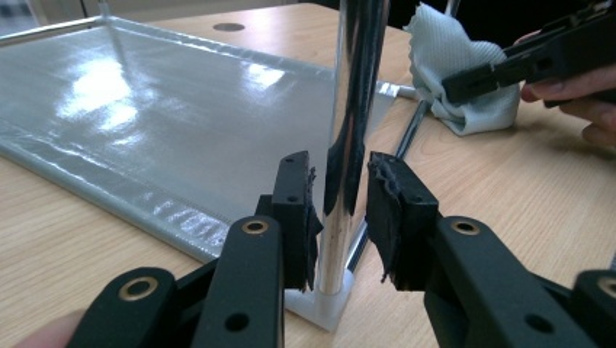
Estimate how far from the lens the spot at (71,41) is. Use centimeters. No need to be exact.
40 centimeters.
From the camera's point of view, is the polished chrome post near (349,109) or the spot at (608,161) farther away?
The spot at (608,161).
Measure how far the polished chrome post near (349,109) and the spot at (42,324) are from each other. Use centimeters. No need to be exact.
16 centimeters.
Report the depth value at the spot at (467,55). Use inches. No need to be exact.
11 inches.
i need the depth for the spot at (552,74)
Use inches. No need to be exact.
9 inches.
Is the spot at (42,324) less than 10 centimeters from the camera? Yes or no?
No.
